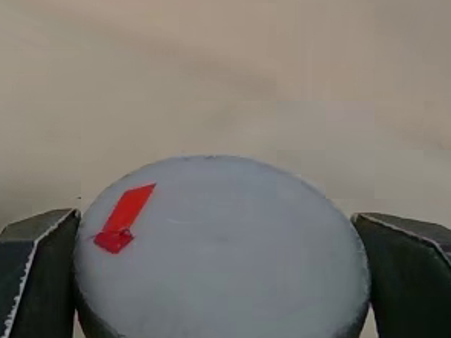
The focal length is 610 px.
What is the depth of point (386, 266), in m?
0.089
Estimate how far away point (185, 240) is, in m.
0.093
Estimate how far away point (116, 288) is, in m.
0.087
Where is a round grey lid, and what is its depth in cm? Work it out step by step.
Location: (225, 273)
Edges: (78, 283), (367, 283)
Span in pixels = 367 - 78 = 289 px
Real span: about 4.3 cm
Depth = focal length * real span / span in pixels = 610 * 4.3 / 289 = 9.1 cm
